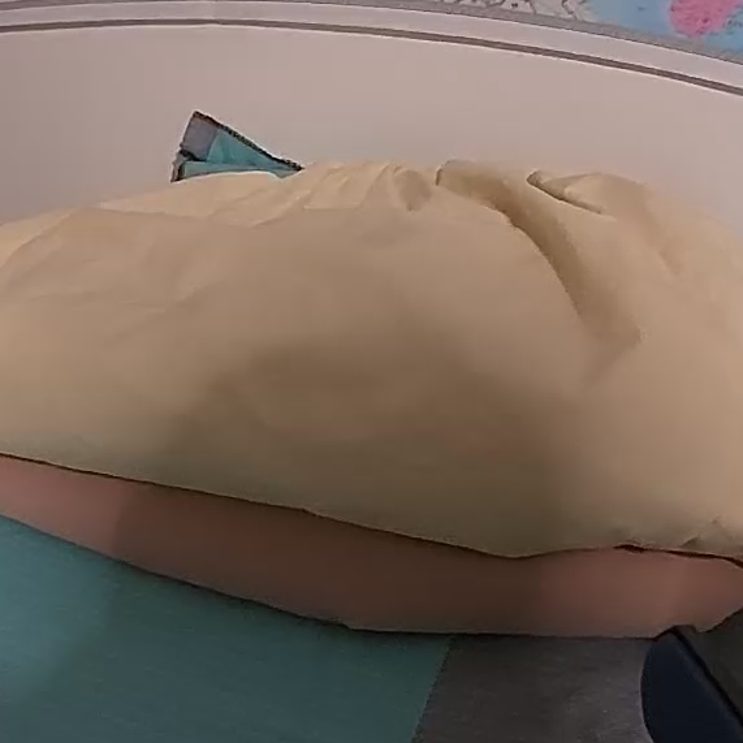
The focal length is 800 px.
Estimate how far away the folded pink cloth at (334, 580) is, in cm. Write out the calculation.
Physical span ≈ 3.0 cm
Edge pixels: (328, 622), (342, 525)
Span in the image = √((342 − 328)² + (622 − 525)²) = 98 px
Depth = focal length × physical span / span in the image = 800 × 3.0 / 98 = 24.5 cm
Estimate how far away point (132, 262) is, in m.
0.29
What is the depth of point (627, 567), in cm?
21.5
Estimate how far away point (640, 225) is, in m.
0.26
